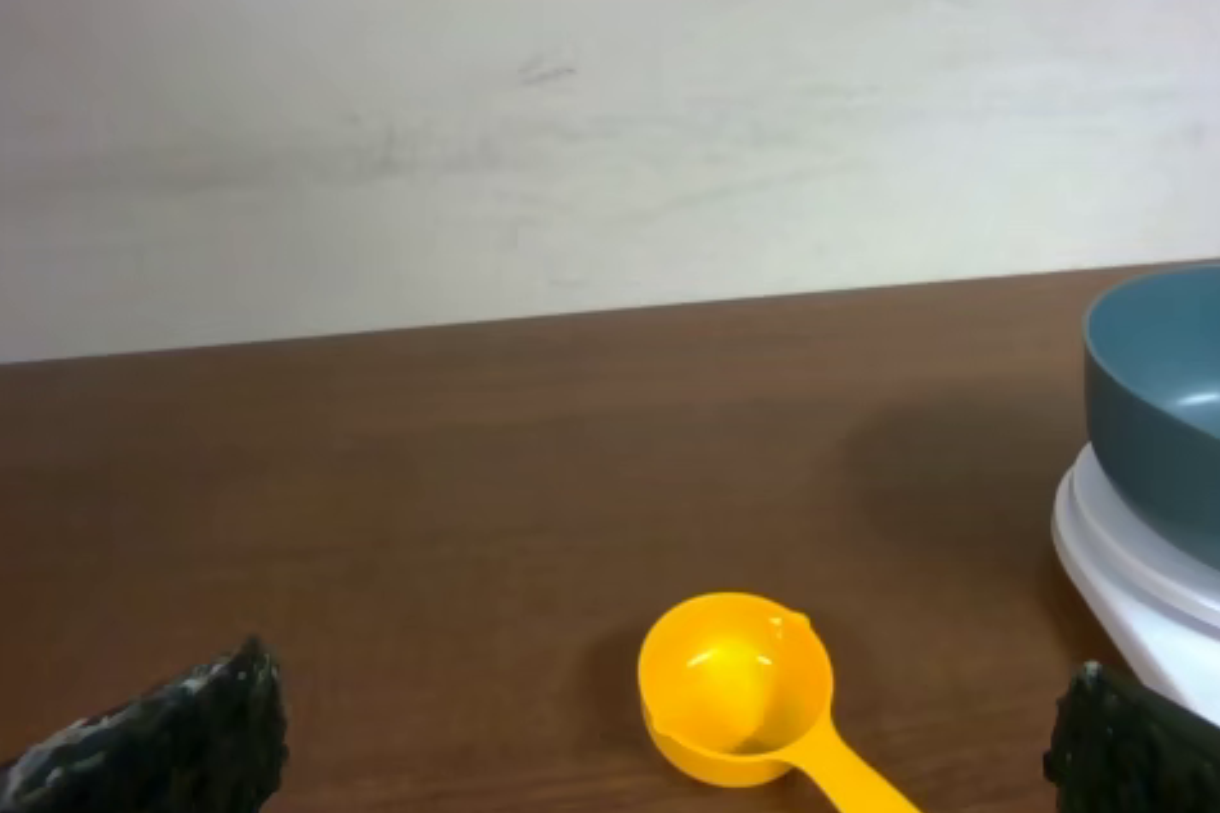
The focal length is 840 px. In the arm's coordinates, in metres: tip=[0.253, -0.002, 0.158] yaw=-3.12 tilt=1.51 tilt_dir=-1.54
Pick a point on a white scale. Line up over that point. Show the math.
White scale: pixel (1208, 627)
Where the gripper would land: below the picture
Offset right in the picture ~ 0.170 m
Offset up in the picture ~ 0.147 m
Picture right, in the arm's axes = (cos(yaw), sin(yaw)) = (cos(-3.12), sin(-3.12)) = (-1.000, -0.022)
Picture up, in the arm's axes = (-sin(yaw), cos(yaw)) = (0.022, -1.000)
Move = offset right * picture right + offset up * picture up = 0.170 * (-1.000, -0.022) + 0.147 * (0.022, -1.000) = (-0.167, -0.151) m
New position = tip + move = (0.253, -0.002) + (-0.167, -0.151) = (0.086, -0.153) m
Length of the move = sqrt((-0.167)**2 + (-0.151)**2) = 0.225 m
Already lined up (within 0.02 m)? 0.225 >= 0.02, so no
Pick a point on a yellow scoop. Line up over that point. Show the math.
Yellow scoop: pixel (747, 696)
Where the gripper would land: below the picture
Offset right in the picture ~ 0.009 m
Offset up in the picture ~ 0.141 m
Picture right, in the arm's axes = (cos(yaw), sin(yaw)) = (cos(-3.12), sin(-3.12)) = (-1.000, -0.022)
Picture up, in the arm's axes = (-sin(yaw), cos(yaw)) = (0.022, -1.000)
Move = offset right * picture right + offset up * picture up = 0.009 * (-1.000, -0.022) + 0.141 * (0.022, -1.000) = (-0.006, -0.141) m
New position = tip + move = (0.253, -0.002) + (-0.006, -0.141) = (0.247, -0.143) m
Length of the move = sqrt((-0.006)**2 + (-0.141)**2) = 0.141 m
Already lined up (within 0.02 m)? 0.141 >= 0.02, so no
